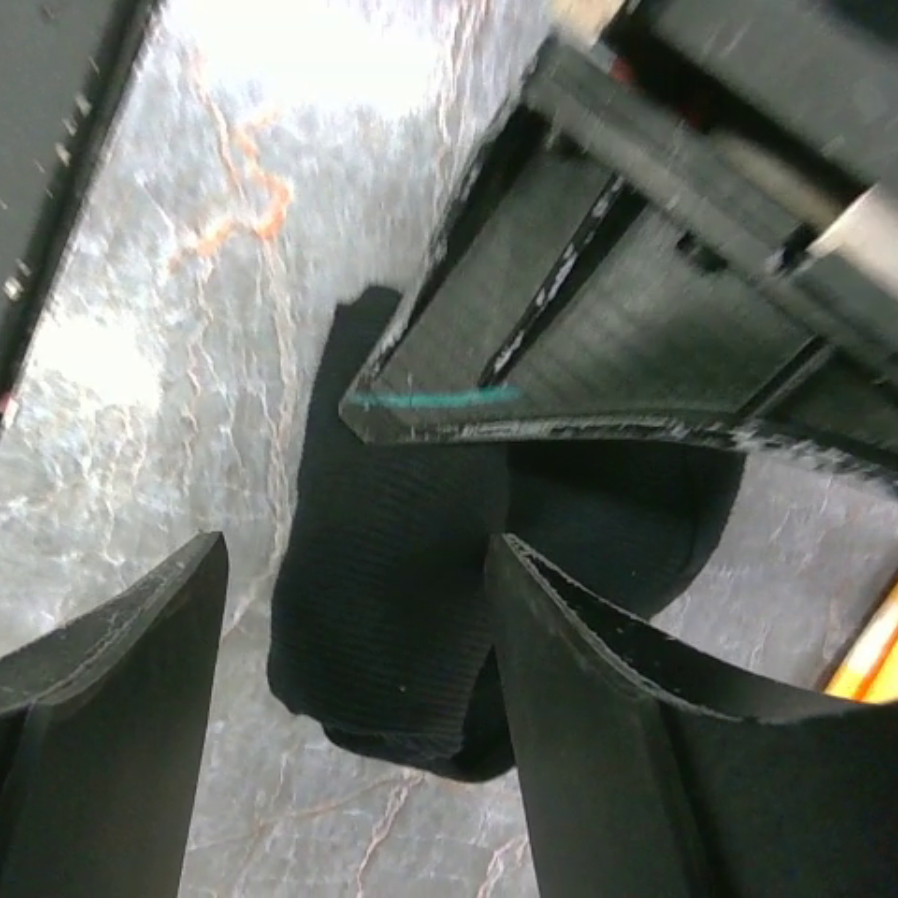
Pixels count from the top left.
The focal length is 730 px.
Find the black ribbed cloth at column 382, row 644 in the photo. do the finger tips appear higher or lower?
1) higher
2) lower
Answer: 1) higher
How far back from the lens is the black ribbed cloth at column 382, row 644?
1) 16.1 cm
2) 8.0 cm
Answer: 1) 16.1 cm
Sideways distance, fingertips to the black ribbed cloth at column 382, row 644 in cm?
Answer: 0.6 cm to the right.
